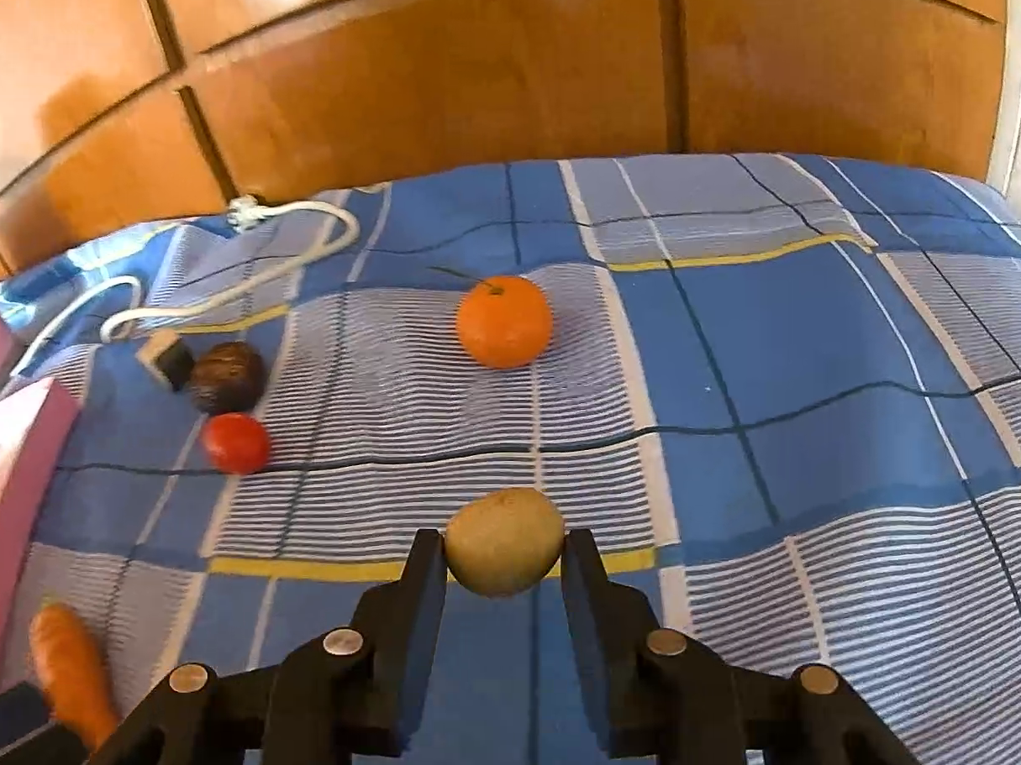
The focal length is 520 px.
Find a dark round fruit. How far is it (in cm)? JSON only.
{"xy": [226, 382], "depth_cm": 22.2}
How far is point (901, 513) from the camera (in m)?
0.133
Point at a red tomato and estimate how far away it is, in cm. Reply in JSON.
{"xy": [235, 442], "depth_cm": 19.3}
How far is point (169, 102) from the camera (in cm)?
31.9
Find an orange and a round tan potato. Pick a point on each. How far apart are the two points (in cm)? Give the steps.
Orange: at (506, 314), depth: about 20.3 cm
Round tan potato: at (502, 541), depth: about 11.0 cm
Gap across the image: about 6.6 cm
Depth gap = 20.3 - 11.0 = 9.3 cm
Straight-line distance = sqrt(gap across the image^2 + depth gap^2) = sqrt(6.6^2 + 9.3^2) = 11.4 cm
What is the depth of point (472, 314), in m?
0.208
